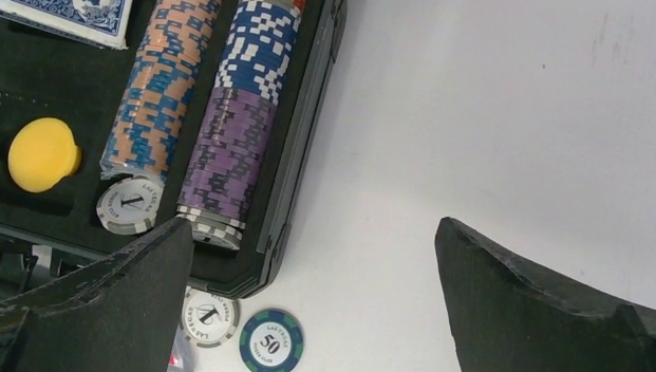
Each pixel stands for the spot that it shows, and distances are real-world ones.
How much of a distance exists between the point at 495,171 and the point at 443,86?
6.6 cm

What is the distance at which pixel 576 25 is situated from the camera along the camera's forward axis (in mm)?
298

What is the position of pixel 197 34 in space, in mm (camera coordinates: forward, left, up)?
(262, 77, 89)

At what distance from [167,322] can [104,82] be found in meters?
0.20

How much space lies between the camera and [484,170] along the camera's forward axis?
0.943 feet

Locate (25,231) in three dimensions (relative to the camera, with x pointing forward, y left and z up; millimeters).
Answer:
(261, 177, -27)

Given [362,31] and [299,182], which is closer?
[299,182]

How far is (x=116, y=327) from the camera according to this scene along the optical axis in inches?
3.59

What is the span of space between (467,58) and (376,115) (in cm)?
7.2

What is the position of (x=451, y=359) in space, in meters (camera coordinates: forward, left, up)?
(0.269, -0.072, -0.101)

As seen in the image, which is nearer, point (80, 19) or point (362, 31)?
point (80, 19)

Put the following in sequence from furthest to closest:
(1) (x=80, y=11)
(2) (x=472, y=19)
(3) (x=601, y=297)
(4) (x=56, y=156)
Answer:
1. (2) (x=472, y=19)
2. (4) (x=56, y=156)
3. (1) (x=80, y=11)
4. (3) (x=601, y=297)

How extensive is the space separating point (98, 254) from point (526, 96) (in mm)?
276

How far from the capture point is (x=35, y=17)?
24.4cm

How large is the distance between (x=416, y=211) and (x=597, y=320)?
0.714 feet

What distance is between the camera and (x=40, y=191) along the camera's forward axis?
0.28 m

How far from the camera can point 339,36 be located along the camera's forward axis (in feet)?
1.00

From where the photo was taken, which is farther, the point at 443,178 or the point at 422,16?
the point at 422,16

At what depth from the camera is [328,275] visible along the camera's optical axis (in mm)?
287

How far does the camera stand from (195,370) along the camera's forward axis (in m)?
0.29

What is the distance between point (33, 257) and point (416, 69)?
0.913ft

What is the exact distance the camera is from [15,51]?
287 millimetres

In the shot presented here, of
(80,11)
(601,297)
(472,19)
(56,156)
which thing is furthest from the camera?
(472,19)
